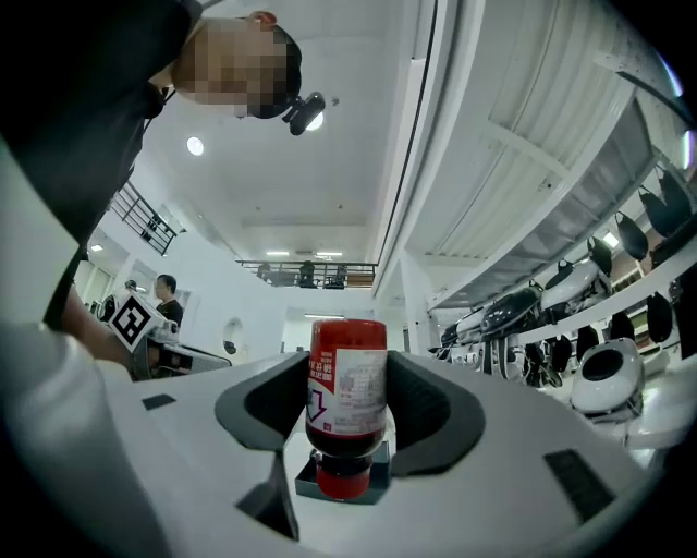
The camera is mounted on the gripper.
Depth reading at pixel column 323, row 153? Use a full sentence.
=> The picture puts pixel column 323, row 153 at a depth of 384 centimeters.
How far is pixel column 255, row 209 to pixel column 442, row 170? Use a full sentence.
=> The straight-line distance between pixel column 255, row 209 and pixel column 442, row 170 is 638 centimeters.
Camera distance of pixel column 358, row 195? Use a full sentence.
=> Pixel column 358, row 195 appears at a camera distance of 507 centimeters.
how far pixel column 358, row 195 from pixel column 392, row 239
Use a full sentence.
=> The segment joining pixel column 358, row 195 and pixel column 392, row 239 has a length of 345 centimeters.
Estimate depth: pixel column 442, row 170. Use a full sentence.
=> Pixel column 442, row 170 is at a depth of 109 centimeters.
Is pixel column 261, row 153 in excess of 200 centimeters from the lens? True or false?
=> true
